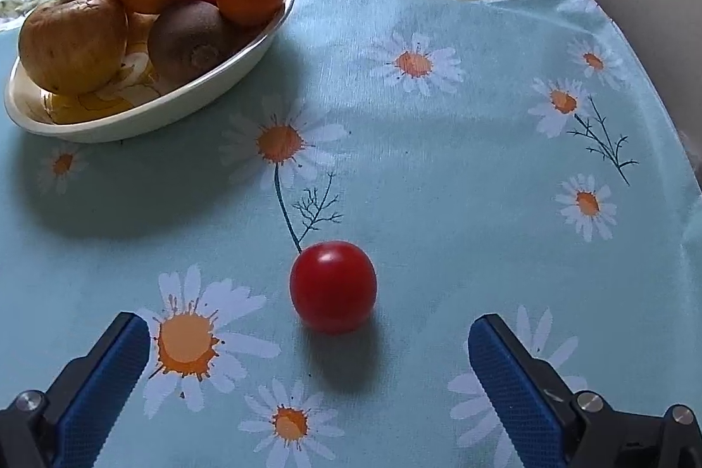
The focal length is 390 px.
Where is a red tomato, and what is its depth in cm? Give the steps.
Location: (331, 275)
Edge pixels: (332, 241), (332, 333)
Size in pixels = 333 − 241 = 92 px
True size ≈ 3.2 cm
Depth = focal length × true size ÷ size in pixels = 390 × 3.2 ÷ 92 = 13.6 cm
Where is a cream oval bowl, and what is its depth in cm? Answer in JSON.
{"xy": [21, 97], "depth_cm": 19.1}
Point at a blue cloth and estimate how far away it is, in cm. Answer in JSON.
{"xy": [433, 114], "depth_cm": 19.4}
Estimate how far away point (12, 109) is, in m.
0.173
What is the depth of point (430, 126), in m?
0.190
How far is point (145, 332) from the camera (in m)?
0.106
